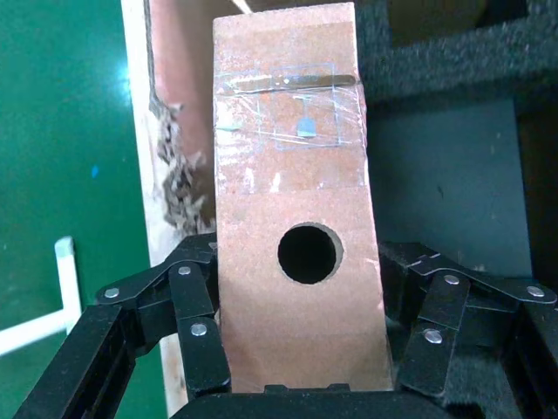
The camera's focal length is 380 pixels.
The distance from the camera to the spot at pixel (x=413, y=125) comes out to 15.7 inches.
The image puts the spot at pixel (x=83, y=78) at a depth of 17.0 inches.
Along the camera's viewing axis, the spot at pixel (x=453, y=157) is 15.5 inches out.
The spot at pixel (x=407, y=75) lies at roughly 12.9 inches from the camera.
